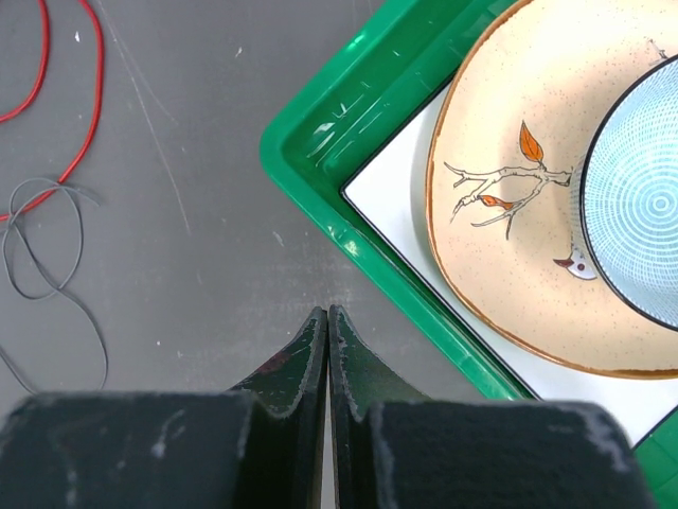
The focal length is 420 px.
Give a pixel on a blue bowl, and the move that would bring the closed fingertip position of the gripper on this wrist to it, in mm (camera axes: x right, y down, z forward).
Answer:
(646, 203), offset (163, -49, 63)

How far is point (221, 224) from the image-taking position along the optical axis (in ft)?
0.888

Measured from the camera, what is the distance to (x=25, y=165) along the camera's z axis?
286mm

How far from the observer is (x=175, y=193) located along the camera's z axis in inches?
10.76

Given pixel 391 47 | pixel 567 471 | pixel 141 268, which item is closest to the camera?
pixel 567 471

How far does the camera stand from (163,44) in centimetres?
26.7

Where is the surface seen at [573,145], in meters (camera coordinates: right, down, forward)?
(0.124, -0.059, 0.217)

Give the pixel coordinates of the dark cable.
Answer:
(53, 249)

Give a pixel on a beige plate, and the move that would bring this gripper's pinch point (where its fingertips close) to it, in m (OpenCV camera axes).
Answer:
[509, 180], offset (0.095, -0.062, 0.073)

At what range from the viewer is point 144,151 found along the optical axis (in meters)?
0.274

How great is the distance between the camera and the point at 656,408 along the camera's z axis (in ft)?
0.740

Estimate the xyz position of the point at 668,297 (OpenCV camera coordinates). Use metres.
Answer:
(0.156, 0.019, 0.194)

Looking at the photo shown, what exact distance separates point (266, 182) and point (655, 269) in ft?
0.725

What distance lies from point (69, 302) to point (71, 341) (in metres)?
0.028

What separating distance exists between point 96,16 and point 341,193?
20.8 cm

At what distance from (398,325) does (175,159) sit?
0.180 m

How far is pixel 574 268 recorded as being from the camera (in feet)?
0.727

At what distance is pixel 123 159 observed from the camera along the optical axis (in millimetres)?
276

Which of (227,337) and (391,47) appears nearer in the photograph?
(391,47)

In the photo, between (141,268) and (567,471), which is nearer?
(567,471)
